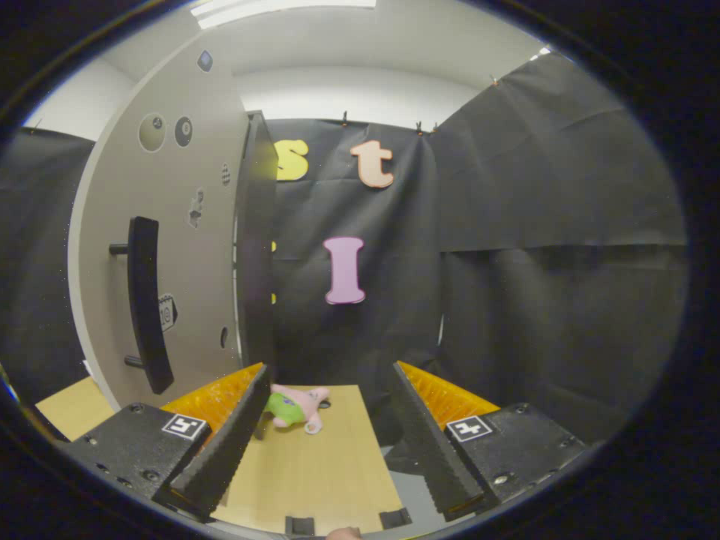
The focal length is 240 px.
Find the depth of point (401, 178). (in mm)
963
How distant is point (298, 218) from point (262, 167)? (in mm)
423
Taking point (262, 167) as the closer one, how much farther is point (298, 218)? (in mm)
419
Point (343, 210) is how far from point (401, 178)? (in mm)
307
I'm wondering how far point (448, 212) is from point (448, 134). (in mm)
399
Is point (466, 331) further back in the scene than point (343, 210)? Write 1 for yes and 0 for no.
0
